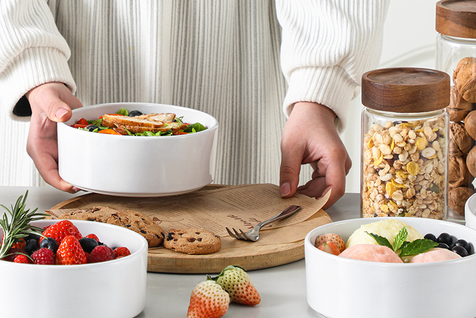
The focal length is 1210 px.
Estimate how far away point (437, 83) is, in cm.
117.2
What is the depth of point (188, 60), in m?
1.66
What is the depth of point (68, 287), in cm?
101.9
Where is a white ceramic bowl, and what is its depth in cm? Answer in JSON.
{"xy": [397, 283], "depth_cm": 102.4}
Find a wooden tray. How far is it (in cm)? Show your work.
Position in the image: (226, 254)
Edges: (51, 207), (303, 254)
Size in pixels = sqrt((303 - 51)^2 + (254 - 207)^2) = 256 px
Physical size: about 25.4 cm
Depth = focal length * physical size / size in pixels = 1210 * 25.4 / 256 = 120.1 cm
